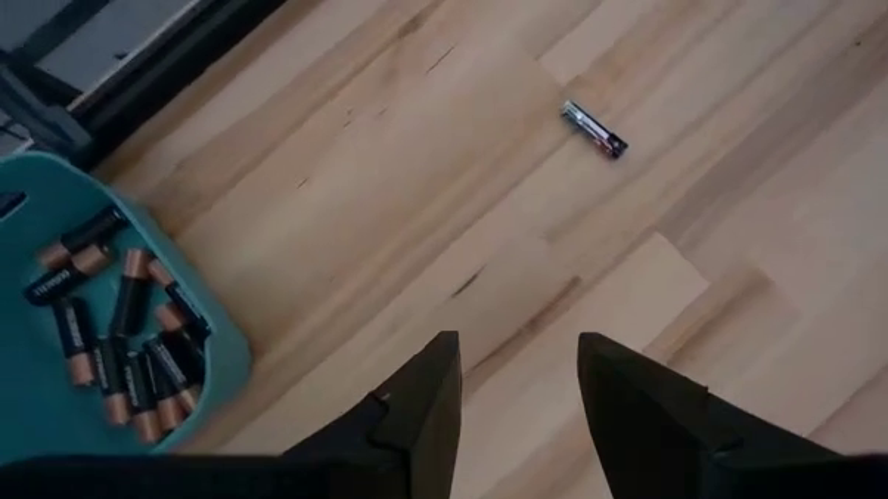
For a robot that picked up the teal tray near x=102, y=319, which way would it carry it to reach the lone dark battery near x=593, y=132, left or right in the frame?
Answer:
right
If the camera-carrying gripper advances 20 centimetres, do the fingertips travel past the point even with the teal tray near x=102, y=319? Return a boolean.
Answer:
true
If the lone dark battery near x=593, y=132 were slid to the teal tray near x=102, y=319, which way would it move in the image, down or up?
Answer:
down
